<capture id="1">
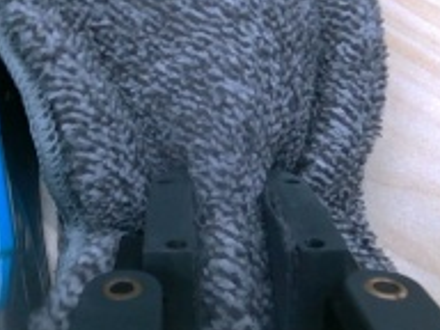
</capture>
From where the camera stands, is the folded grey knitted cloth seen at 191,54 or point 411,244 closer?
The folded grey knitted cloth seen at 191,54
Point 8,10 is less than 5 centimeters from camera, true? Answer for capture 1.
No
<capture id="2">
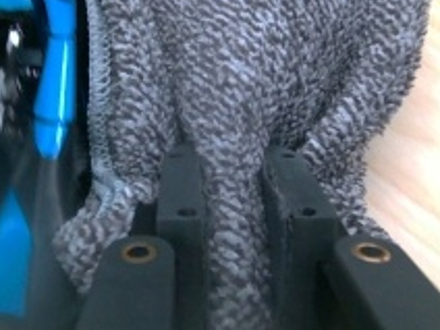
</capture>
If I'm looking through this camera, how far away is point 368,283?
About 6.1 centimeters
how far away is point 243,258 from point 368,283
About 2.3 centimeters
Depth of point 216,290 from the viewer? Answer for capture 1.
About 8.0 centimeters
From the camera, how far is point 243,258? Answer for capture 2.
About 7.8 centimeters
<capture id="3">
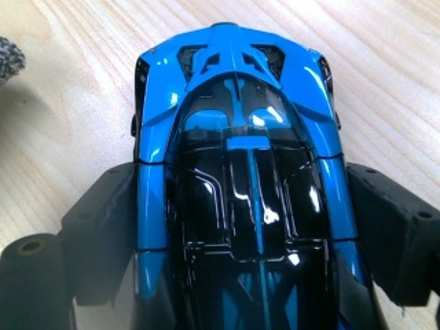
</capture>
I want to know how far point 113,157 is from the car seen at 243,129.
About 6.0 centimeters
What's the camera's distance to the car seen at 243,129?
About 7.7 centimeters
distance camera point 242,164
About 7.0 centimeters
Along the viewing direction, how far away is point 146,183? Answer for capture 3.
About 7.6 centimeters
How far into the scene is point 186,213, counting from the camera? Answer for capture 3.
About 6.9 centimeters
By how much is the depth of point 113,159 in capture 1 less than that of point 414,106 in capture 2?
5.6 centimeters
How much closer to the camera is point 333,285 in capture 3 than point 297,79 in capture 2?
2.2 centimeters
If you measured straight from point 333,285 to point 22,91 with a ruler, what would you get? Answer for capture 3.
About 13.4 centimeters
